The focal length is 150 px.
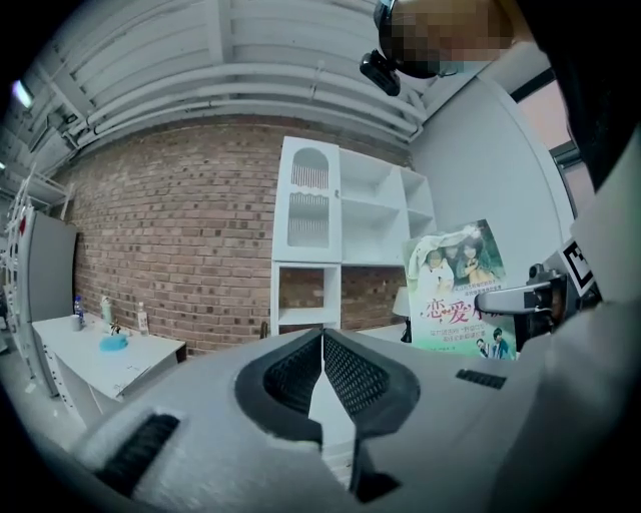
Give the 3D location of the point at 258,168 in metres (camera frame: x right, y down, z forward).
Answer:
(-0.438, -0.601, 0.921)

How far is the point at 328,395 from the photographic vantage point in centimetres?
35.1

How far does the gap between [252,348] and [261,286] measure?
0.85m

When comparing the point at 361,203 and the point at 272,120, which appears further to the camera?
the point at 272,120

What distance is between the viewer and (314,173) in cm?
67.8

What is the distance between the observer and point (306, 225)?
25.26 inches

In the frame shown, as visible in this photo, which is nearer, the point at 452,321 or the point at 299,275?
the point at 452,321

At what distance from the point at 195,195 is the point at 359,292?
4.210 feet

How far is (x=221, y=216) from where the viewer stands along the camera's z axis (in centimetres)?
82.7

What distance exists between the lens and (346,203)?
758 mm

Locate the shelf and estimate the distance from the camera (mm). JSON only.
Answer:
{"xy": [341, 231], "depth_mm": 669}

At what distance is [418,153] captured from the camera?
127.1 cm

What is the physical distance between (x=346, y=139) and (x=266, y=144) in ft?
2.28

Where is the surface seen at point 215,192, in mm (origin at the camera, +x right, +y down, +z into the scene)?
(-694, -409, 828)

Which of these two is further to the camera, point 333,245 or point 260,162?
point 260,162

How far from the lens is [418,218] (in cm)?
89.2

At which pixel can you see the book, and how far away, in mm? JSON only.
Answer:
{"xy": [460, 292], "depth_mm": 156}

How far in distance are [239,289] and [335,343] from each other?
2.905 ft

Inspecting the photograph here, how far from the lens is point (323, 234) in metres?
0.66
